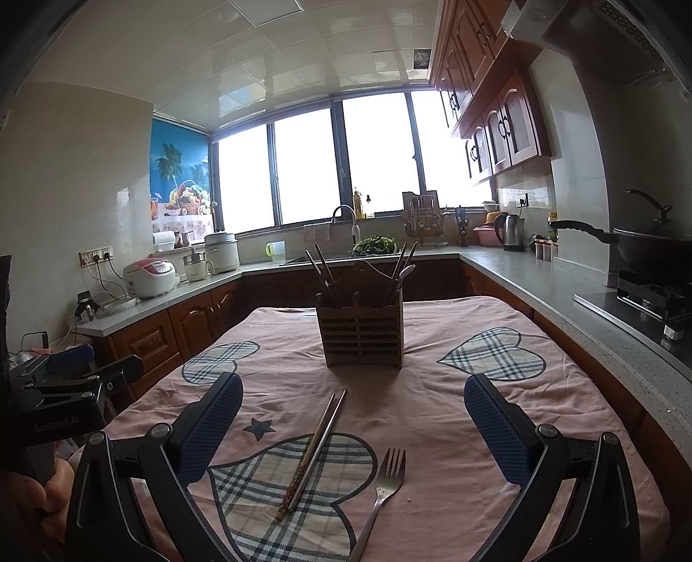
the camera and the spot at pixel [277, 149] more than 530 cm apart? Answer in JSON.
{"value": false}
